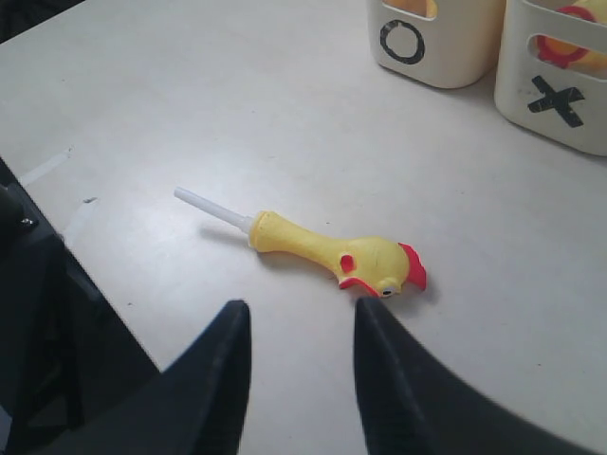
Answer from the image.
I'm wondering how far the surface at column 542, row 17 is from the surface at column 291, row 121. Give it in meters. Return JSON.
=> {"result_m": 0.284}
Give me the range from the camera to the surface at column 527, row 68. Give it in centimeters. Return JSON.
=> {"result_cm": 45.3}
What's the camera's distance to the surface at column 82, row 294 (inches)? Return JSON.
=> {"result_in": 20.5}
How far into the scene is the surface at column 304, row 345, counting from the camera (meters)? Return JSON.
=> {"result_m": 0.397}
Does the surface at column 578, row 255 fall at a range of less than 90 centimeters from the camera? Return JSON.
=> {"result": true}
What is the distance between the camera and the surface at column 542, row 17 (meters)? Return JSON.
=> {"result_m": 0.405}
